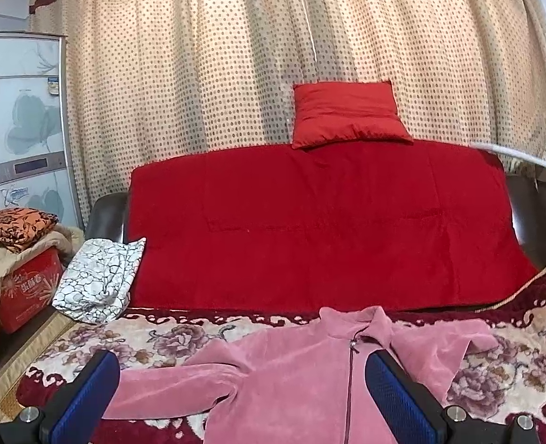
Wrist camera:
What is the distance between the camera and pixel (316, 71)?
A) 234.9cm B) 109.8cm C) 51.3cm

B

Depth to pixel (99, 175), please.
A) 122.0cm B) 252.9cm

A

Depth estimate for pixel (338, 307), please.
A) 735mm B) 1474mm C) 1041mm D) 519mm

A

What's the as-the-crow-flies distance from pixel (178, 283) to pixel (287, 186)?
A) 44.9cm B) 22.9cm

A

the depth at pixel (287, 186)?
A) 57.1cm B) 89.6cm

B

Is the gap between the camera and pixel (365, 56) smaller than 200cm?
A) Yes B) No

A

